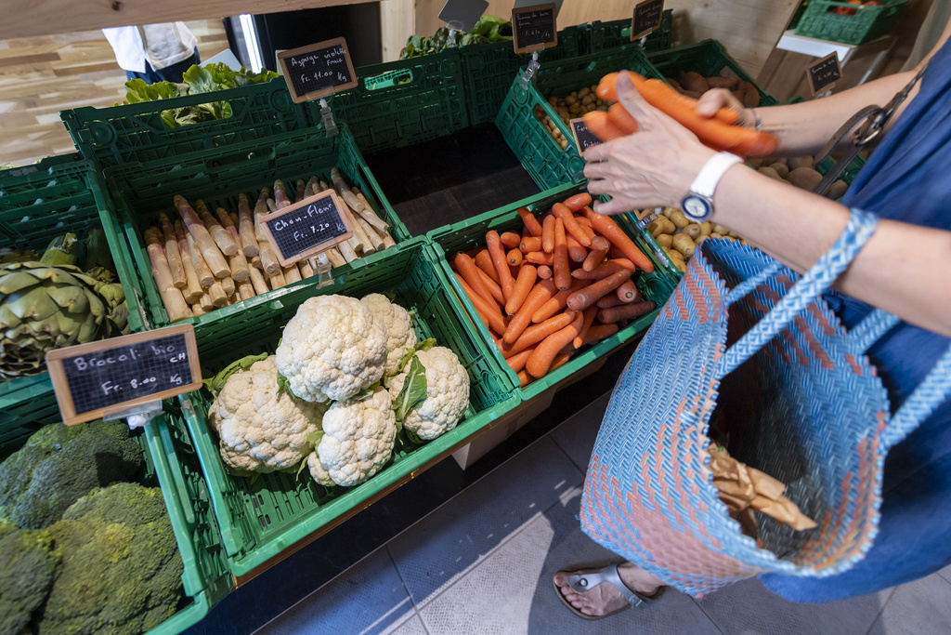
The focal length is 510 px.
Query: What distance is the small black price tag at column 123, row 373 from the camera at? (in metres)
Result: 0.624 metres
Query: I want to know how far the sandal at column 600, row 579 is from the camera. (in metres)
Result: 0.998 metres
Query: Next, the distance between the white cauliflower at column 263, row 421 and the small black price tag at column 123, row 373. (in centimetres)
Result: 18.9 centimetres
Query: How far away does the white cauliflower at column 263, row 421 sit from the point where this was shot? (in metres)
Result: 0.741 metres
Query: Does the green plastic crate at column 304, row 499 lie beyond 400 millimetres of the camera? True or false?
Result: true
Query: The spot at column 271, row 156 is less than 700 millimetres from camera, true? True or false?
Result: false
